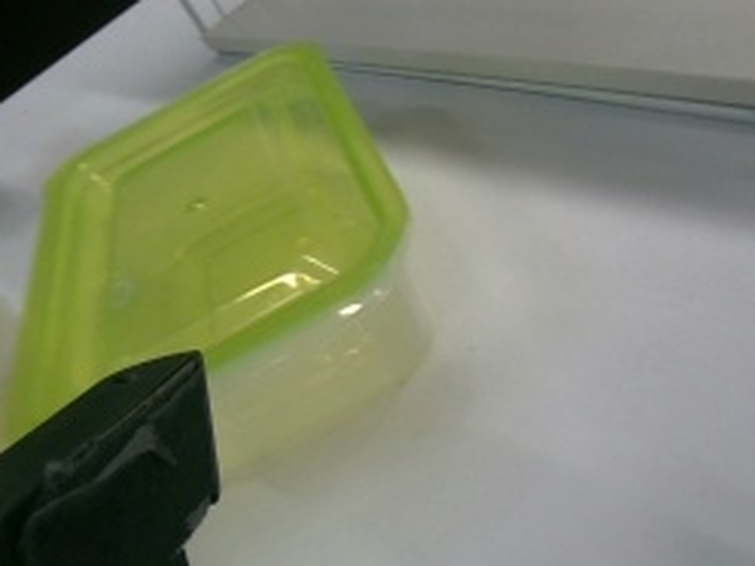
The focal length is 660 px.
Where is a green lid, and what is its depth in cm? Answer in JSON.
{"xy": [223, 217], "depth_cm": 24.8}
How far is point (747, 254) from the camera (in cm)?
17.8
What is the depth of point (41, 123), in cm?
42.7
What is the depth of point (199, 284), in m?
0.24
